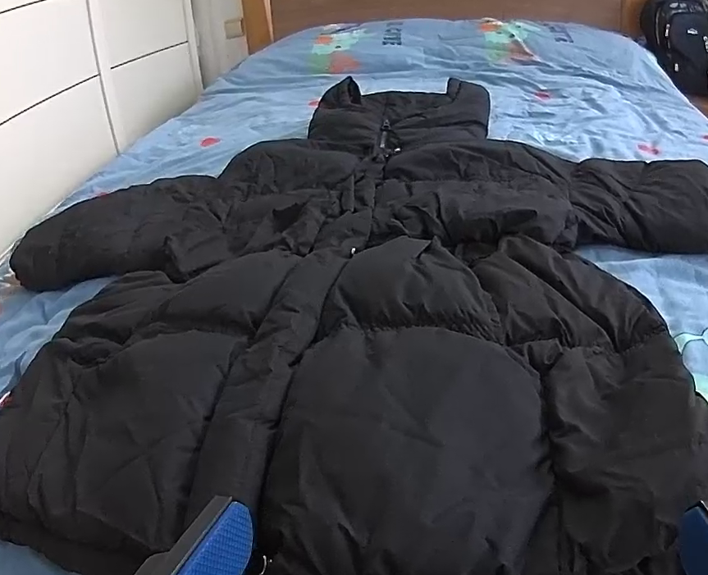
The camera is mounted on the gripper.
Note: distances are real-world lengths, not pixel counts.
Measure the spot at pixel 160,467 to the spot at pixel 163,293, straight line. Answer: 23.1 cm
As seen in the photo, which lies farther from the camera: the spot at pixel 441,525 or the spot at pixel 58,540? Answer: the spot at pixel 58,540
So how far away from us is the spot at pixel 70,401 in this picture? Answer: 36.6 cm
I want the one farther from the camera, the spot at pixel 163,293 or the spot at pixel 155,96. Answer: the spot at pixel 155,96
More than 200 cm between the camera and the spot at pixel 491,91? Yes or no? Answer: no
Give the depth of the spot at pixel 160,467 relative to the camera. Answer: 28.2 cm
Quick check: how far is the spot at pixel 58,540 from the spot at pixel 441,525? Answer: 27.4 cm
